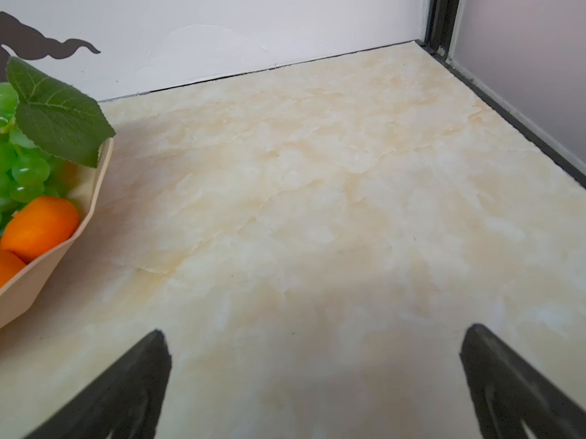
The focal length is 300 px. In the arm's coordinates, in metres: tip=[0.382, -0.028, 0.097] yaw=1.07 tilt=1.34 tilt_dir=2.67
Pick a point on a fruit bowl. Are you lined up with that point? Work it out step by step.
Fruit bowl: at (13, 287)
Where the gripper would land, going straight down: (337, 427)
Gap right in the picture: about -0.160 m
Gap up in the picture: about 0.042 m
Picture right, in the arm's axes = (cos(yaw), sin(yaw)) = (cos(1.07), sin(1.07)) = (0.480, 0.877)
Picture up, in the arm's axes = (-sin(yaw), cos(yaw)) = (-0.877, 0.480)
Move = gap right * picture right + gap up * picture up = -0.160 * (0.480, 0.877) + 0.042 * (-0.877, 0.480) = (-0.114, -0.120) m
Target = tip + move = (0.382, -0.028) + (-0.114, -0.120) = (0.268, -0.148) m
Length of the move = sqrt((-0.114)^2 + (-0.120)^2) = 0.166 m
Lined up (within 0.02 m)? 0.166 >= 0.02, so no
